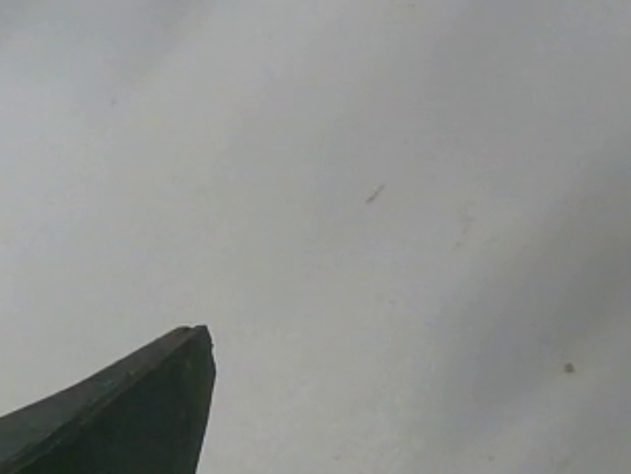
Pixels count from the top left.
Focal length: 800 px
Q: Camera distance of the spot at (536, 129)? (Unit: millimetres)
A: 311 millimetres.
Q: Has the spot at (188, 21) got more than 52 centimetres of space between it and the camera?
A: no
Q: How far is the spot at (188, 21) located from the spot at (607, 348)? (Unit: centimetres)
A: Around 22.7 centimetres.
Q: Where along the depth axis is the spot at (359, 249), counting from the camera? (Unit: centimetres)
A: Somewhere near 32.7 centimetres.
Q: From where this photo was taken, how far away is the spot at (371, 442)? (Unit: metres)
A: Depth: 0.316 metres.
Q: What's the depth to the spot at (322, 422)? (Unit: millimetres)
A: 323 millimetres or so.
